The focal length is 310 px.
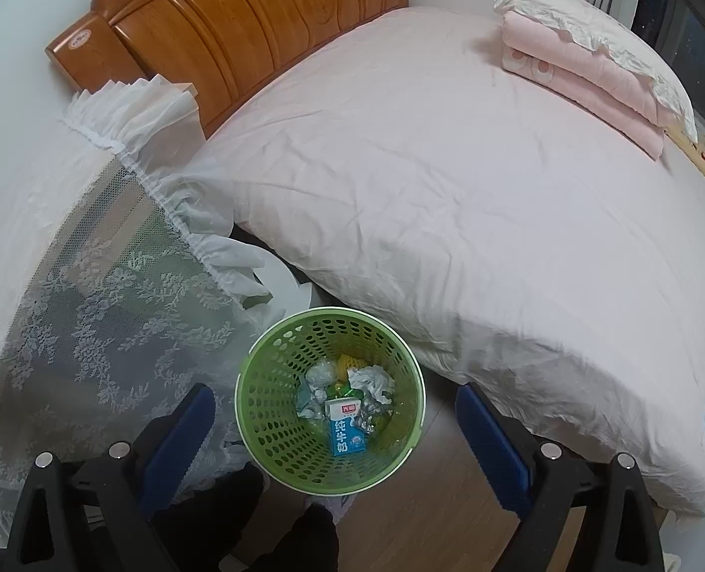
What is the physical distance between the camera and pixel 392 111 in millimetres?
647

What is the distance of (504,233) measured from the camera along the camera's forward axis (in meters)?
0.529

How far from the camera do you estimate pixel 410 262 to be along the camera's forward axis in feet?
1.664

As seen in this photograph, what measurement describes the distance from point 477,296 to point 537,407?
309mm

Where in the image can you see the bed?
[460,174]

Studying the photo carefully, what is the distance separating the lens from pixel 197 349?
464 mm

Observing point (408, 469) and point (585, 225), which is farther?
point (408, 469)

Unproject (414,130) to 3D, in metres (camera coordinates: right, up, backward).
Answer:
(0.145, 0.353, -0.624)

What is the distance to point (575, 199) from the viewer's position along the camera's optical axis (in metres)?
0.578

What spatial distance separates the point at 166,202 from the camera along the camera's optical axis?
29.8cm

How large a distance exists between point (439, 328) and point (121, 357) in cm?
51.6

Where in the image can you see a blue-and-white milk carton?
(346, 430)

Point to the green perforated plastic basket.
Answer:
(286, 423)

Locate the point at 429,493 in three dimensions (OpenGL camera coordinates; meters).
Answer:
(0.260, -0.660, -0.799)

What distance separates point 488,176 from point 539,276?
0.776 feet

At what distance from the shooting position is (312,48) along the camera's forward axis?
0.836m

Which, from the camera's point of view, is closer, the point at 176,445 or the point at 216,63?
the point at 176,445

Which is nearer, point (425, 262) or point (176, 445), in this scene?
point (176, 445)

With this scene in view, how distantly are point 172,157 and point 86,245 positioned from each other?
0.137 m

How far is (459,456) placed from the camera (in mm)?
840
